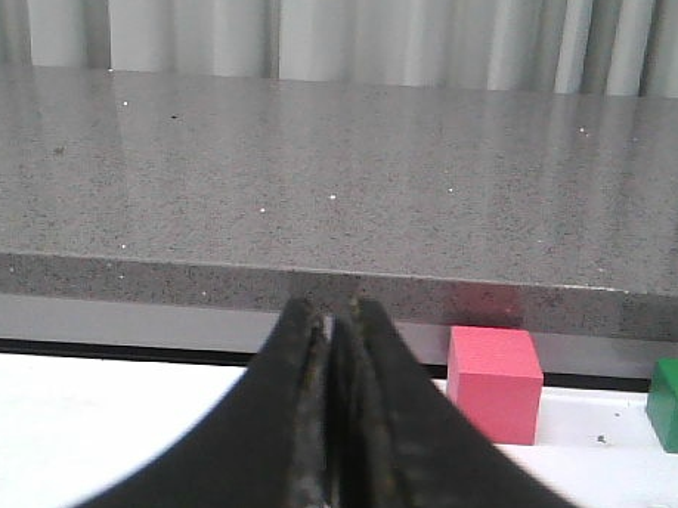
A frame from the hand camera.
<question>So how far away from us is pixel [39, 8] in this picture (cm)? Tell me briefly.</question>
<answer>Pixel [39, 8] sits 112.9 centimetres from the camera.</answer>
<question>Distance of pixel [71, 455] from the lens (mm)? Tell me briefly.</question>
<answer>The camera sees pixel [71, 455] at a depth of 529 millimetres.</answer>
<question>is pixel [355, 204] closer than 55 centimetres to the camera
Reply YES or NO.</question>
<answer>NO</answer>
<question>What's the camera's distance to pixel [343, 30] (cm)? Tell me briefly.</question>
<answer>The distance from the camera to pixel [343, 30] is 113.5 centimetres.</answer>
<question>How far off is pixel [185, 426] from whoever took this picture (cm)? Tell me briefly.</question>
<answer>The camera sees pixel [185, 426] at a depth of 55.9 centimetres.</answer>
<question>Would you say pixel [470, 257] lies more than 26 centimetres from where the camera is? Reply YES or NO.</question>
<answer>YES</answer>
